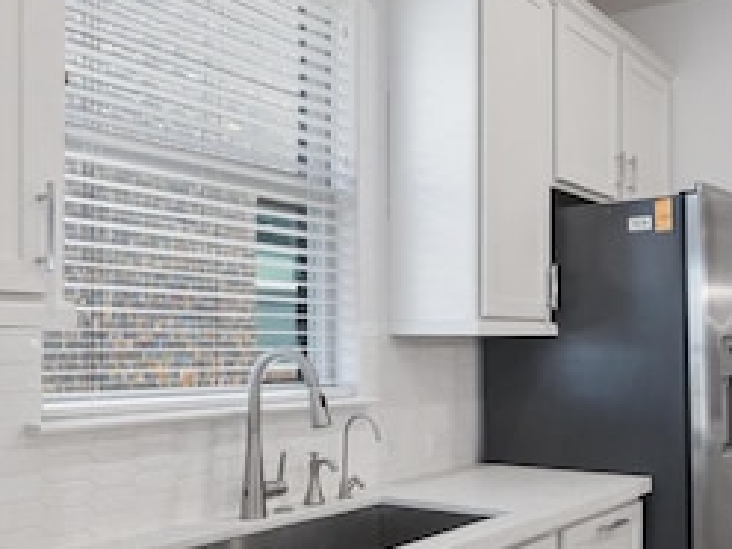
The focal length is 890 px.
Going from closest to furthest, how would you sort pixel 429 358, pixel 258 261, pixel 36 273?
pixel 36 273 → pixel 258 261 → pixel 429 358

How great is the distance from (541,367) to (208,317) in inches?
43.4

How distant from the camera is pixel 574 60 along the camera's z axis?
2941 millimetres

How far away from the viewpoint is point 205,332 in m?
2.21

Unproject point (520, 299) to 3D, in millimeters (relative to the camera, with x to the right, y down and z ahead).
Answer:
(464, 76, 2610)

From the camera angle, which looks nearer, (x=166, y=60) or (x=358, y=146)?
(x=166, y=60)

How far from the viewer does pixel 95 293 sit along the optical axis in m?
2.03

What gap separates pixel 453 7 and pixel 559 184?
2.07 ft

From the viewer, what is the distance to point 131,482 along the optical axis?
200cm

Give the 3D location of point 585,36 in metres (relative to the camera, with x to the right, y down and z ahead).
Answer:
(0.75, -0.80, 3.01)

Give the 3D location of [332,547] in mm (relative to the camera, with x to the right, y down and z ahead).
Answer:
(-77, 690, 2261)

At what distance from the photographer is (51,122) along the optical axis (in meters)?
1.56

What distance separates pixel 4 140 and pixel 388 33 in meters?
1.48

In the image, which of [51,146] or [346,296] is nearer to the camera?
[51,146]

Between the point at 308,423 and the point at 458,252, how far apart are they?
63 cm

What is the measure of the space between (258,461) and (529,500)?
2.25 feet

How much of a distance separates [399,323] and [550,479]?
64cm

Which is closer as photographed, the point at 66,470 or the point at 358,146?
the point at 66,470

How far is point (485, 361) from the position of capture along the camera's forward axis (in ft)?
9.87

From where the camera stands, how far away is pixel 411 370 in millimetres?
2739

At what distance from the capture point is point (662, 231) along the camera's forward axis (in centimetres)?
253

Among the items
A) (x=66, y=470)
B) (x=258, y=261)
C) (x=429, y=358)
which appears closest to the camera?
(x=66, y=470)

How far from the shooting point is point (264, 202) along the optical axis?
241 centimetres
